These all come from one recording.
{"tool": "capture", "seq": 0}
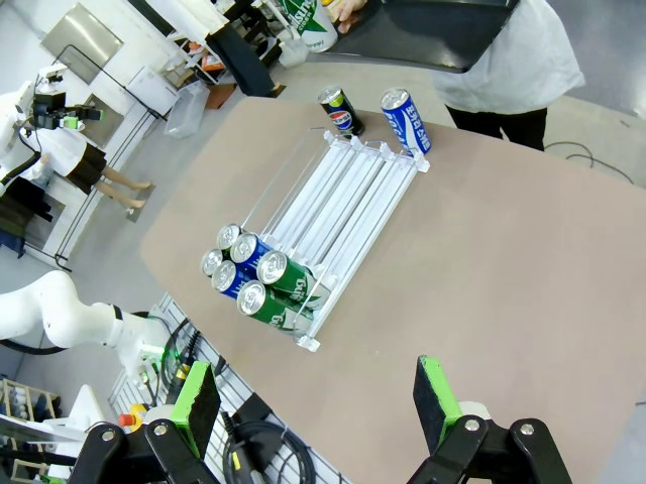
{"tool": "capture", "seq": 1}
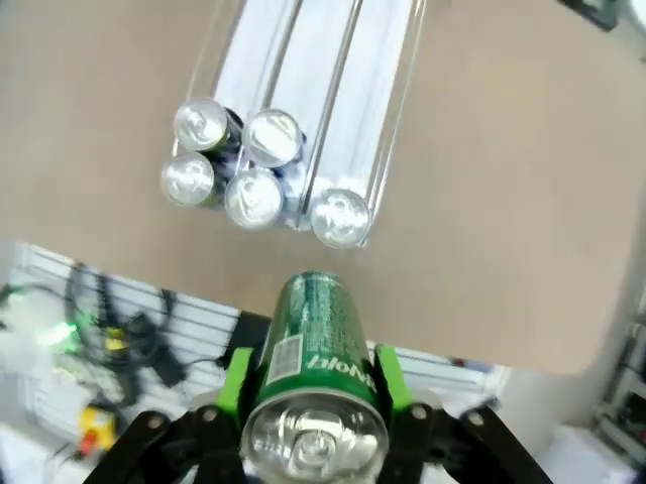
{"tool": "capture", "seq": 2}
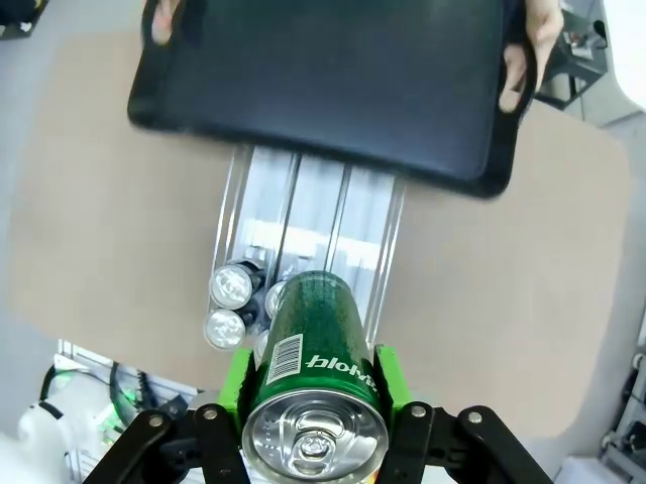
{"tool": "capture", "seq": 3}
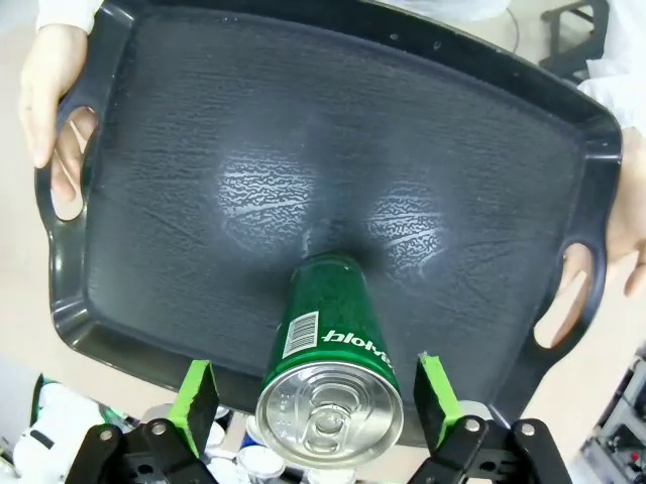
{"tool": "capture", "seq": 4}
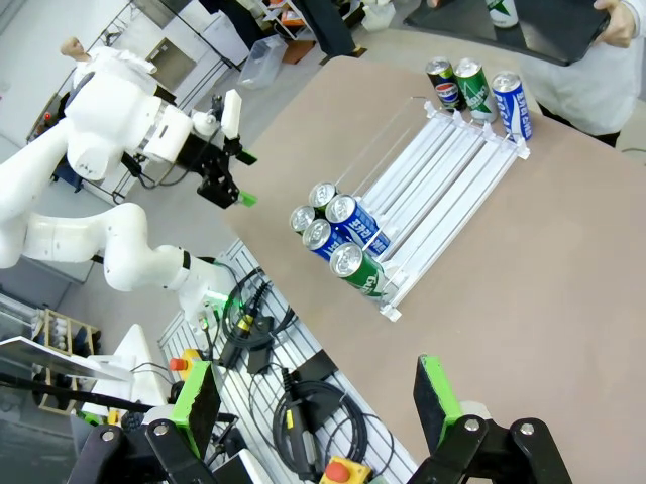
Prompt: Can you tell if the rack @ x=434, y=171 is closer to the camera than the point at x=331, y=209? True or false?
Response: false

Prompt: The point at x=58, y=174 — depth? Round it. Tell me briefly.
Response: 3.4 m or so.

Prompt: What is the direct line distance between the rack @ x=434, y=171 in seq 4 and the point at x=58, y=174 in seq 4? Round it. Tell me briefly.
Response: Looks like 4.3 m.

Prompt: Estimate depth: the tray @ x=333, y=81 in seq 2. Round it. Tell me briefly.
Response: About 0.4 m.

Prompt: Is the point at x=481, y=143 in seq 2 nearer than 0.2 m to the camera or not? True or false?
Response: false

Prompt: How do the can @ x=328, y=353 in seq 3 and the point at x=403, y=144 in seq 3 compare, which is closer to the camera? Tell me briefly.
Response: The can @ x=328, y=353 in seq 3, by the look of it.

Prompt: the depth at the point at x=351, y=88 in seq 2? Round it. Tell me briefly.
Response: I'd say 0.4 m.

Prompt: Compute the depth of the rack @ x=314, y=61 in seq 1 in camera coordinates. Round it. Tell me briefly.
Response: 0.4 m or so.

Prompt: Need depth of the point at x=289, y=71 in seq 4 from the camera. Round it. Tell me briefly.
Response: It's about 3.0 m away.

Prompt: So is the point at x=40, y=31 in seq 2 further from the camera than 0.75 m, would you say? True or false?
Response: true

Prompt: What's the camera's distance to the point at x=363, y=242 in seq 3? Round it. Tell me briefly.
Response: 0.3 m, roughly.

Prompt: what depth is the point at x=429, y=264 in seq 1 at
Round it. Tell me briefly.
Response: I'd estimate 0.5 m.

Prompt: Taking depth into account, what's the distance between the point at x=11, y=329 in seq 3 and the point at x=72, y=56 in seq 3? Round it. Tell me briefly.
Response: It comes to 0.6 m.

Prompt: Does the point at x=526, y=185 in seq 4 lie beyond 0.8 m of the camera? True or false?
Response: false

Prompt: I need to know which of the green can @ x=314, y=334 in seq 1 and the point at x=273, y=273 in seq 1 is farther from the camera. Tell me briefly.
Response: Probably the point at x=273, y=273 in seq 1.

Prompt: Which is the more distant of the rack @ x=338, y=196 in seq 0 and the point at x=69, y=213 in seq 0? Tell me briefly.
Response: The point at x=69, y=213 in seq 0 is farther.

